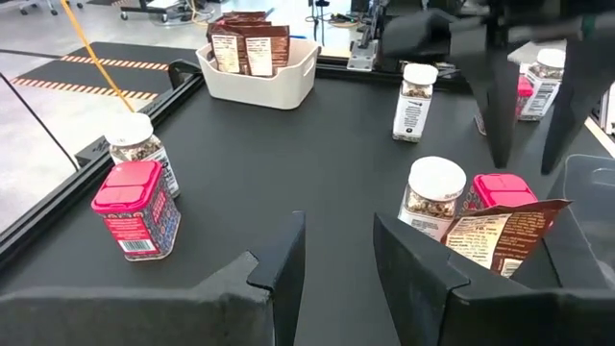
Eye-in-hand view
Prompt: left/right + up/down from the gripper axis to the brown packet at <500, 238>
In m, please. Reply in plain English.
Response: Roughly 0.14 m to the right and 0.08 m down.

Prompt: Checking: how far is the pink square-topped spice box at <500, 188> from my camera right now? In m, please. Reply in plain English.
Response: Close to 0.28 m.

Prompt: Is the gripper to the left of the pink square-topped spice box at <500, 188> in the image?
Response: Yes.

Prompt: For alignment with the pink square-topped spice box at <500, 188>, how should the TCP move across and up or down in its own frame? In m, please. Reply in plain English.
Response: To line the gripper up with the pink square-topped spice box at <500, 188> in its own frame, it should move 0.16 m to the right and 0.05 m down.

